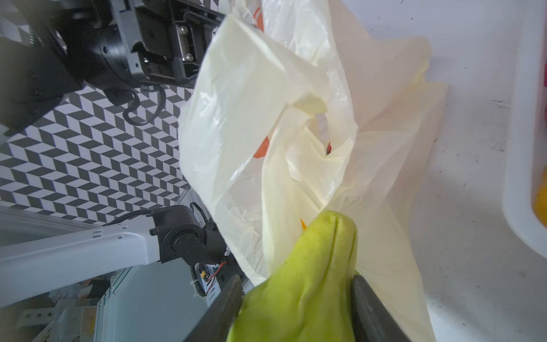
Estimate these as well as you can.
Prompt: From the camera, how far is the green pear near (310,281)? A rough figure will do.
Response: 78mm.

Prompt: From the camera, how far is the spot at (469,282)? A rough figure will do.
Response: 199mm.

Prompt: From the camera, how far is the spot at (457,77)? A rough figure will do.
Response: 278mm.

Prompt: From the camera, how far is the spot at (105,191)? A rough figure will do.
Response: 544mm.

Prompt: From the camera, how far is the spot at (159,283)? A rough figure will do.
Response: 522mm.

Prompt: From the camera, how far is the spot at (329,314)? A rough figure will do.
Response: 75mm.

